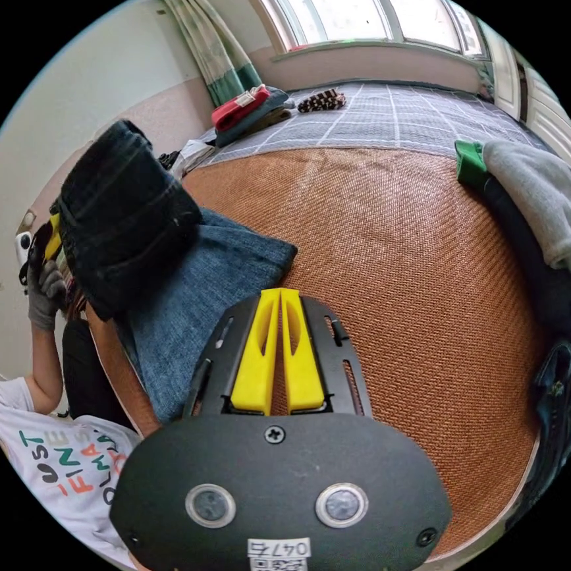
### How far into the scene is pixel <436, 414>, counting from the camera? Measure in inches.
5.7 in.

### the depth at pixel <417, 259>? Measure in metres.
0.252 m.

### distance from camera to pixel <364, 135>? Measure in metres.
0.515 m.

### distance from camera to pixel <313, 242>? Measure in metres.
0.335 m.

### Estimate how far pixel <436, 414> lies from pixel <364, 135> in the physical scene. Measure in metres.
0.805 m.

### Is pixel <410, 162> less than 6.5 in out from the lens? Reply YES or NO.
NO.

